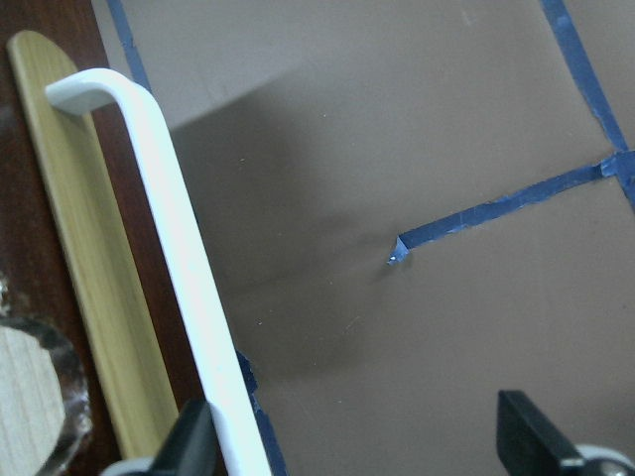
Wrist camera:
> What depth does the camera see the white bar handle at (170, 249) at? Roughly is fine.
about 6 inches
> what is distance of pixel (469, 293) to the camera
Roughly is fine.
about 10 inches
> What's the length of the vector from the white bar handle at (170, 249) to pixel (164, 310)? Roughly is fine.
about 2 inches
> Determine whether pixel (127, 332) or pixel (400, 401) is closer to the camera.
pixel (127, 332)
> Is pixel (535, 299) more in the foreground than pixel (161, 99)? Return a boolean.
true
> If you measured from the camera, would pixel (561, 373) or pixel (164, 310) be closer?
pixel (164, 310)
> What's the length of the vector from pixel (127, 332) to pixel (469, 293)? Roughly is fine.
about 7 inches
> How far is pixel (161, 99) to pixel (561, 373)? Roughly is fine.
about 11 inches
